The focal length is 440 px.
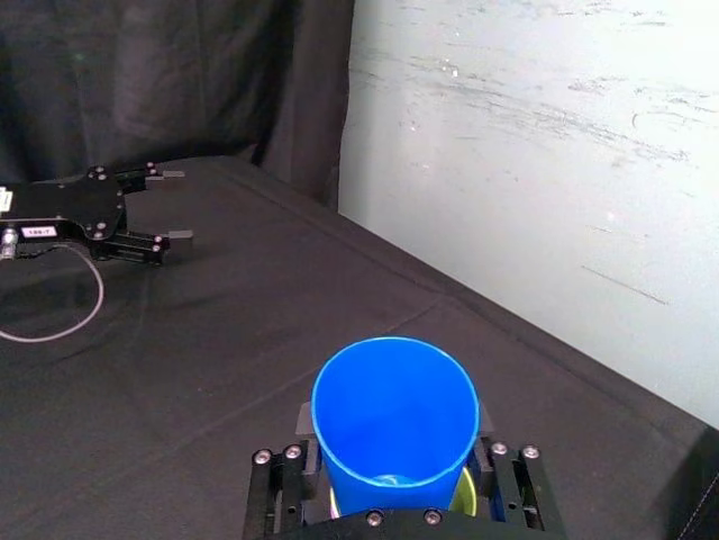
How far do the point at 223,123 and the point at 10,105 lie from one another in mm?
312

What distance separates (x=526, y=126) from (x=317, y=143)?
395 mm

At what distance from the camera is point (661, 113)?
1.736ft

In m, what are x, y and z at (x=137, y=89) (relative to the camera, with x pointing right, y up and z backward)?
(-0.370, 0.307, -0.717)

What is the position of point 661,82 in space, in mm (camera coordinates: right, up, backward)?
(353, 231, -521)

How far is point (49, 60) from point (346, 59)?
47.3 centimetres

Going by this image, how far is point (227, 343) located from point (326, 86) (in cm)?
59.5

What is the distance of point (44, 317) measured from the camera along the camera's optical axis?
1.366 ft

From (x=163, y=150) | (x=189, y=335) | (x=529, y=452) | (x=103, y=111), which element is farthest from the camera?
(x=163, y=150)

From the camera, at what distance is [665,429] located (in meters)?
0.348

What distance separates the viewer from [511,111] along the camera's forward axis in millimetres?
680

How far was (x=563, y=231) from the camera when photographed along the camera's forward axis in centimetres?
67.1

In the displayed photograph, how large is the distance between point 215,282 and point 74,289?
0.141m

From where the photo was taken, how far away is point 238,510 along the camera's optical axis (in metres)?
0.275

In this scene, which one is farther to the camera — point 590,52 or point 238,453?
point 590,52

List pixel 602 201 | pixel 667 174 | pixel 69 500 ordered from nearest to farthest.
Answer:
pixel 69 500 → pixel 667 174 → pixel 602 201

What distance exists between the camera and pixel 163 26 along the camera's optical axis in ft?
2.247

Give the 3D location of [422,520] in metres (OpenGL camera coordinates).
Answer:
(0.016, -0.065, -0.118)

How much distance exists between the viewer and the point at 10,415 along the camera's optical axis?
0.323m

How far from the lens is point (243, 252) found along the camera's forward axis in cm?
54.3

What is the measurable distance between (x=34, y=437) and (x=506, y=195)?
26.68 inches

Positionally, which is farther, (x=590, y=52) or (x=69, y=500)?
(x=590, y=52)

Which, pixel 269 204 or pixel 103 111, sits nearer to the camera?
pixel 269 204
